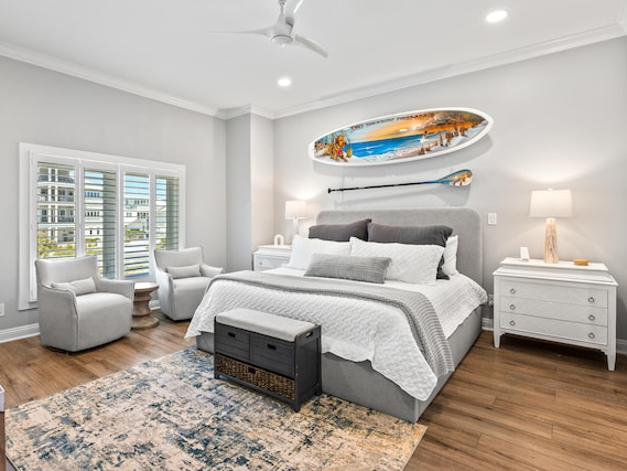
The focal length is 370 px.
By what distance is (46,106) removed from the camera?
369 centimetres

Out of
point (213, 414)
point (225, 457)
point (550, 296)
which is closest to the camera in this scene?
point (225, 457)

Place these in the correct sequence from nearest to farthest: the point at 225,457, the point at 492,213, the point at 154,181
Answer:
the point at 225,457, the point at 492,213, the point at 154,181

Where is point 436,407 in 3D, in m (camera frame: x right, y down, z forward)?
(0.77, 1.08, 2.33)

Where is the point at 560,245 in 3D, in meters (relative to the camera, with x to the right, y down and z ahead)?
(2.30, 0.09, 3.50)

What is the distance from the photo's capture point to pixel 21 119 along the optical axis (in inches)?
139

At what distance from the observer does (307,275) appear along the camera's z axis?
338 cm

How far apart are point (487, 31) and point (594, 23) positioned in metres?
0.85

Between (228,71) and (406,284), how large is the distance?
2.95 m

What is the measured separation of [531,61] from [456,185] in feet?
4.38

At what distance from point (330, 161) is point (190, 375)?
3.18 meters

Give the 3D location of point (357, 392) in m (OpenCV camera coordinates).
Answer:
(0.28, 0.99, 2.34)

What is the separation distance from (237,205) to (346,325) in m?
3.49

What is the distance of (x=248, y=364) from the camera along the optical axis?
2492 mm

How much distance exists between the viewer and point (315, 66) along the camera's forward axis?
3.96 m

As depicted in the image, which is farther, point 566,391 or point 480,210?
point 480,210

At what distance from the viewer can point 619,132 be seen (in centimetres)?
324

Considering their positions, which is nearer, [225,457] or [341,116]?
[225,457]

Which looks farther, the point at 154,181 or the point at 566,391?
the point at 154,181

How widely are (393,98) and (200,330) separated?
339 centimetres

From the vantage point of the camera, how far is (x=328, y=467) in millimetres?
1768

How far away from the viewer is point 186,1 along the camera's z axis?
2764mm

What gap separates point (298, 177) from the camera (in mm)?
5324
